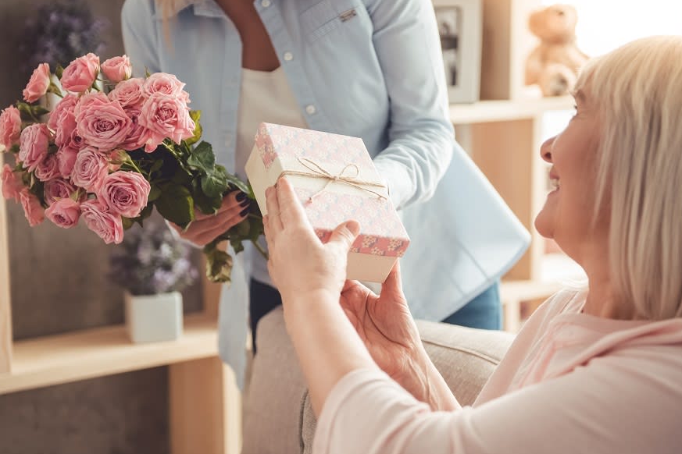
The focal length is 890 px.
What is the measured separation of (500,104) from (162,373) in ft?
4.17

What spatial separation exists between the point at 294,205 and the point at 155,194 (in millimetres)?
362

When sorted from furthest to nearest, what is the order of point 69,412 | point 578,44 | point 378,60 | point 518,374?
point 578,44
point 69,412
point 378,60
point 518,374

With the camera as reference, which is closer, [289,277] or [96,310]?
[289,277]

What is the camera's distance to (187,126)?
4.32 feet

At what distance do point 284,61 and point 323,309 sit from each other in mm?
831

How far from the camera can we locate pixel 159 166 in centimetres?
134

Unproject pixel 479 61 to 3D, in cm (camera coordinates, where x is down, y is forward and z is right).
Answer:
(-46, 248, 39)

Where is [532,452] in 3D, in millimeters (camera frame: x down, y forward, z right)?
(212, 835, 180)

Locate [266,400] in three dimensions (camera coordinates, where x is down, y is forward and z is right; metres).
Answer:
(0.33, 1.67, -0.14)

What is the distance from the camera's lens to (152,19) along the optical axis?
1.75 meters

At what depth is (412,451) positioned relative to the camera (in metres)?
0.88

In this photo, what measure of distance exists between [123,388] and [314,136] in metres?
1.55

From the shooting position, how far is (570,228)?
3.42 feet

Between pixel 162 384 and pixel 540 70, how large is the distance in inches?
58.5

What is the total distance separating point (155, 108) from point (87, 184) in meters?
0.14

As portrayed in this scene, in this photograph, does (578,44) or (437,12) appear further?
(578,44)

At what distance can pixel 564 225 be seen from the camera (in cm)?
105

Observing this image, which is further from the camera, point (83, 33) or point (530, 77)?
point (530, 77)

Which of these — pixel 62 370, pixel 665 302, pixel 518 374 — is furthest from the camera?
pixel 62 370

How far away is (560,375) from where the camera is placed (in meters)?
0.97

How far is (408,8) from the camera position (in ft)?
5.40

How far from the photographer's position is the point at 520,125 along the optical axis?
2.64 meters
